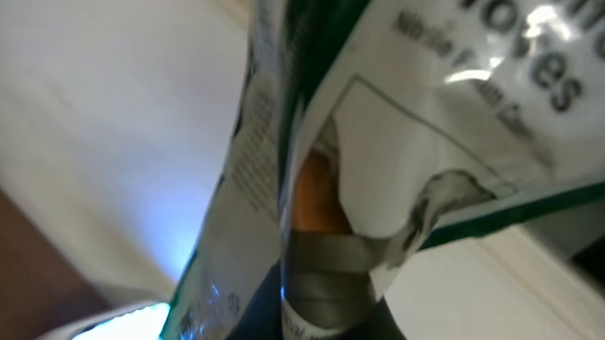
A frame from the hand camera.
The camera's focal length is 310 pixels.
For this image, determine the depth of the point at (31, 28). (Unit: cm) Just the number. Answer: 35
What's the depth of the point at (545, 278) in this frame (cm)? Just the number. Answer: 24
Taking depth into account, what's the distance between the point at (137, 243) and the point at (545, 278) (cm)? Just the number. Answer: 40
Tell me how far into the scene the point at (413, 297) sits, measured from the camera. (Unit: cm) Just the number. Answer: 27
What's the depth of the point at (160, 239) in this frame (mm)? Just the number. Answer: 350
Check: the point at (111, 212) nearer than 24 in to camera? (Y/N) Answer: Y
